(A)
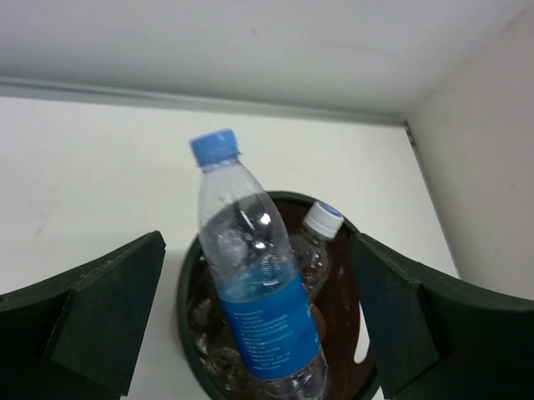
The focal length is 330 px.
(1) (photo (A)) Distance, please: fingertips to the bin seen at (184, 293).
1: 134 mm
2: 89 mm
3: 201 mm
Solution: 1
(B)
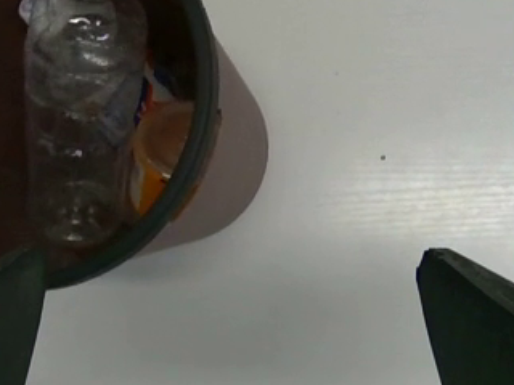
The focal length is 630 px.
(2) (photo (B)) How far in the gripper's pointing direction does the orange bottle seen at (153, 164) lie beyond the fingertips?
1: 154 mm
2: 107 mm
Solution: 1
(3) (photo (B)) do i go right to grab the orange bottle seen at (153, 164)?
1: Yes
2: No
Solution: 2
